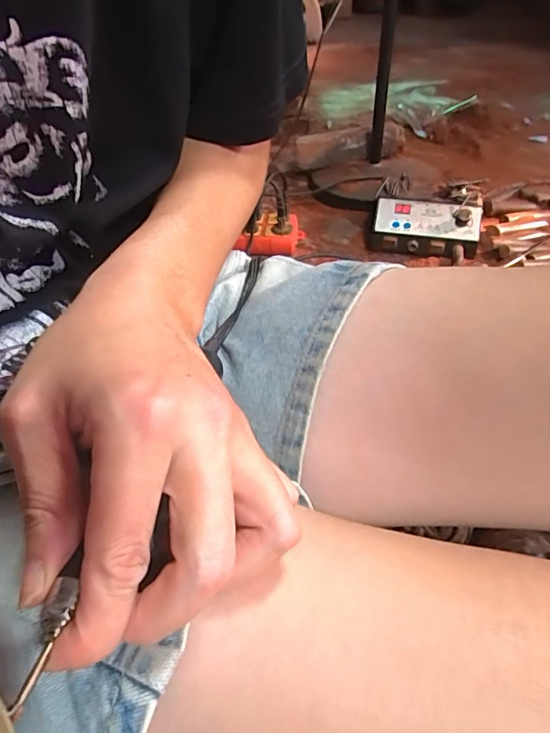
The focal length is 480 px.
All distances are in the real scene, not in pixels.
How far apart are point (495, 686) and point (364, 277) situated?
0.618 ft

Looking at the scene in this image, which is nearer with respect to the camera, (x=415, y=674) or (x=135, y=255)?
(x=415, y=674)

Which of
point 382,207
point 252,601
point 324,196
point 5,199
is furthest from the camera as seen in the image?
point 324,196

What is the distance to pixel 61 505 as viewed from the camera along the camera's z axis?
0.158m

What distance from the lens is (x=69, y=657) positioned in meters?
0.138

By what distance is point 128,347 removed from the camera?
0.164m

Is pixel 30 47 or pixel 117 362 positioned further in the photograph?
pixel 30 47

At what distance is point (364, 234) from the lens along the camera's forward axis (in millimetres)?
903

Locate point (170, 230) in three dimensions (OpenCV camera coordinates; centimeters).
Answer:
(-5.2, -6.8, 23.7)

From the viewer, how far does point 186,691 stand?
0.499 feet

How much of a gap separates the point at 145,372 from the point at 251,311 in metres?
0.140

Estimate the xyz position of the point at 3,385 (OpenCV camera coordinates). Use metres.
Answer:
(-0.120, 0.009, 0.211)

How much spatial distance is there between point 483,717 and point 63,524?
137mm

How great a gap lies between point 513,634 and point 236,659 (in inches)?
3.36

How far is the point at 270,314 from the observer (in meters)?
0.278

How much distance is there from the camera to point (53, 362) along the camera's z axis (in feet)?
0.547

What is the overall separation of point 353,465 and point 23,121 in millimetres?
207

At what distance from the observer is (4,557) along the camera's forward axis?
7.33 inches

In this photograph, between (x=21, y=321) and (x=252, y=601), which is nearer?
(x=252, y=601)

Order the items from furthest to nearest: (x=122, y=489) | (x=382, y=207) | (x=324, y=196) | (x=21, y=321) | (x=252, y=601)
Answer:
(x=324, y=196), (x=382, y=207), (x=21, y=321), (x=252, y=601), (x=122, y=489)

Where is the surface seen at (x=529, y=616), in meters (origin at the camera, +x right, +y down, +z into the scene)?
(0.079, 0.077, 0.148)

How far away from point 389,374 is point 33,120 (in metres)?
0.188

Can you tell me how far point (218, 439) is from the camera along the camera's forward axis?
158mm
